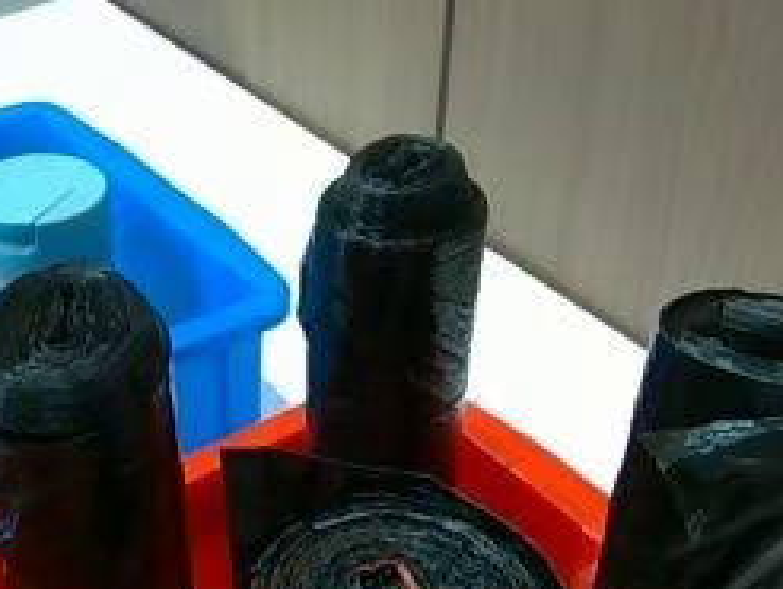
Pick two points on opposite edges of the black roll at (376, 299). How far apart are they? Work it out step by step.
Real size ≈ 3.9 cm
Endpoints: (303, 290), (474, 312)
Size in pixels = √((474 − 303)² + (312 − 290)²) = 172 px
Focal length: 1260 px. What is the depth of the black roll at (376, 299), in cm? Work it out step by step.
Distance = focal length × real size / size in pixels = 1260 × 3.9 / 172 = 28.6 cm
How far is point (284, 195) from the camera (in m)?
0.595
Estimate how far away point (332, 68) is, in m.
0.614
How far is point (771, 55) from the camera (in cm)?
40.8
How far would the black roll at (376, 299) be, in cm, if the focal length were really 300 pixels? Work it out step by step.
Distance = focal length × real size / size in pixels = 300 × 3.9 / 172 = 6.8 cm
